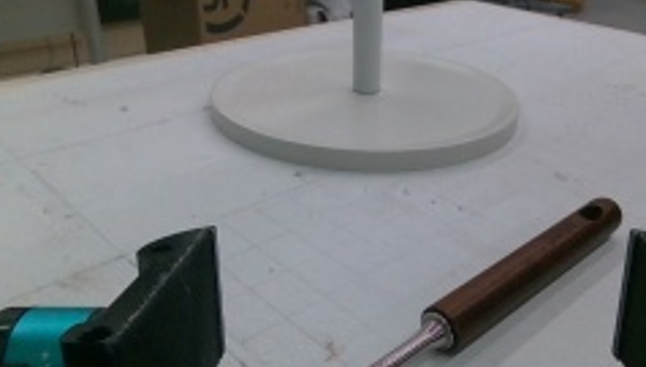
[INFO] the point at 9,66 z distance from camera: 102 inches
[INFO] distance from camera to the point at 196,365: 4 inches
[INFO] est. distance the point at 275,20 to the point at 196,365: 85 inches
